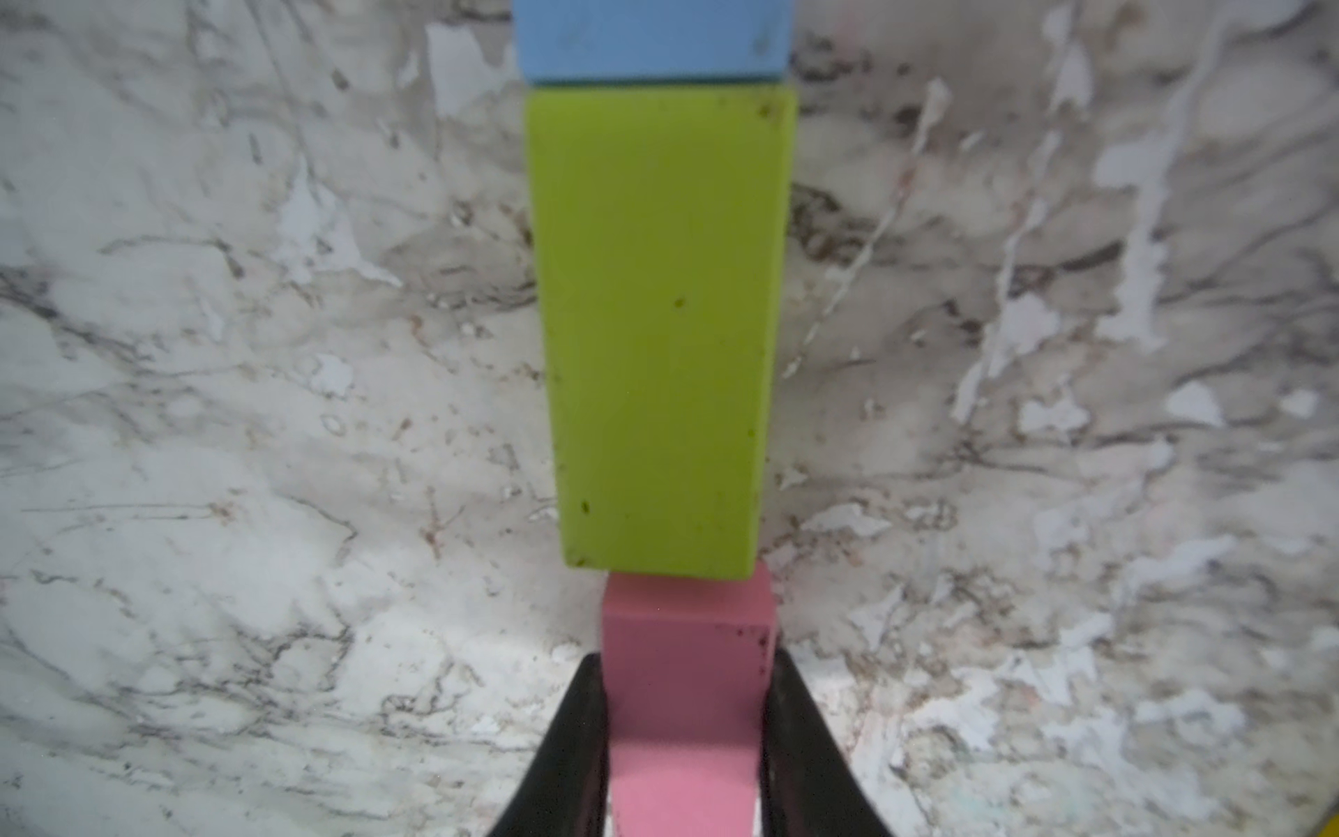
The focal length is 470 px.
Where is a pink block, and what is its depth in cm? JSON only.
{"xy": [684, 646], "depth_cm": 7.8}
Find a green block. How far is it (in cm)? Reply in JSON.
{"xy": [655, 325], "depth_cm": 5.9}
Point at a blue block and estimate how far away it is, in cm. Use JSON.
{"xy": [652, 35], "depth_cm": 4.8}
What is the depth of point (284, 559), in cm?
9.9
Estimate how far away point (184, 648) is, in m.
0.11
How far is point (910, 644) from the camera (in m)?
0.09
